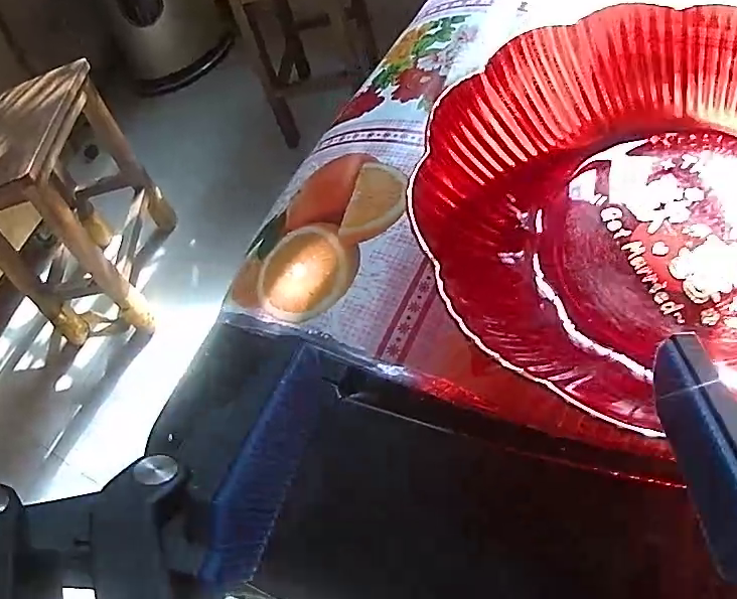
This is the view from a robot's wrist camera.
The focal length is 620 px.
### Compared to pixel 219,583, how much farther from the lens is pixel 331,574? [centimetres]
around 10.6 cm

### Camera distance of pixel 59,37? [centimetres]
around 170.0 cm

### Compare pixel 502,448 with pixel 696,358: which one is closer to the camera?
pixel 696,358

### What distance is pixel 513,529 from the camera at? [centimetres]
around 17.4 cm

